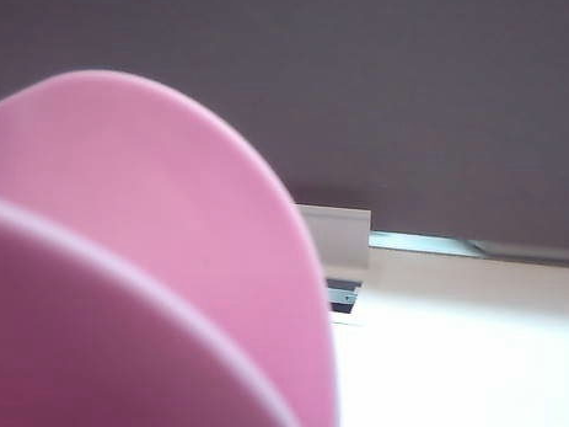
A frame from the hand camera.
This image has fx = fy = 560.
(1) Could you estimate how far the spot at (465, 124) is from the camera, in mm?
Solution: Around 471 mm.
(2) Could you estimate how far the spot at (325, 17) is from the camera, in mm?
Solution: Around 472 mm.
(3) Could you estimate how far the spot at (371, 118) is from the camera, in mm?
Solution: Around 490 mm.
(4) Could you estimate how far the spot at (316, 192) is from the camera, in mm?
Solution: Around 526 mm.
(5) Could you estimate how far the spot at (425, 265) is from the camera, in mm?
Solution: Around 521 mm.
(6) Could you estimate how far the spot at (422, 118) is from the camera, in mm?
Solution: Around 479 mm.
